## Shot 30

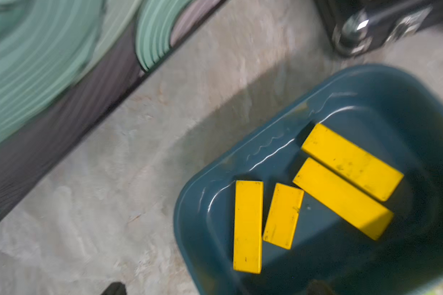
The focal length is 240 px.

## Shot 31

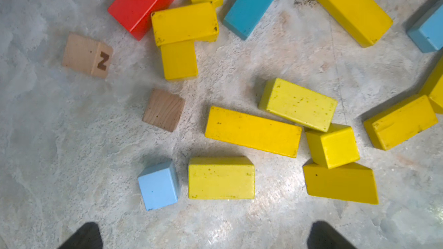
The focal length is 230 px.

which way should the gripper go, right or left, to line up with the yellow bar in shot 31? right
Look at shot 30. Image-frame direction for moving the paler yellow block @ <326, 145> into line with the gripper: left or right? left
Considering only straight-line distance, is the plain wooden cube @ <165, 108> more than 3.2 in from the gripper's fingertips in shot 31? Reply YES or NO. YES
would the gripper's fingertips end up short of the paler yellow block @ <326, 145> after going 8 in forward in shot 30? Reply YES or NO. NO
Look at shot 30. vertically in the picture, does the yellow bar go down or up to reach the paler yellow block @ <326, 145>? up
